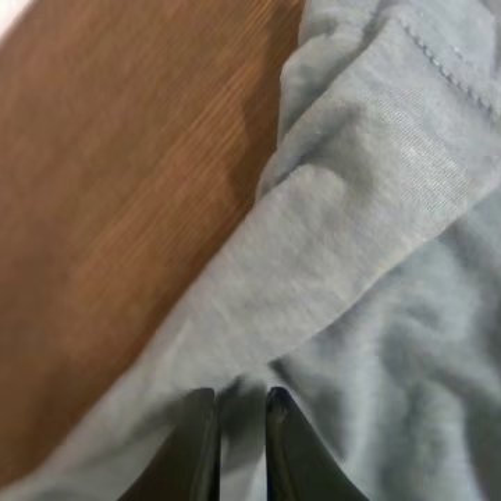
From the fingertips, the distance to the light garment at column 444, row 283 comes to two inches.
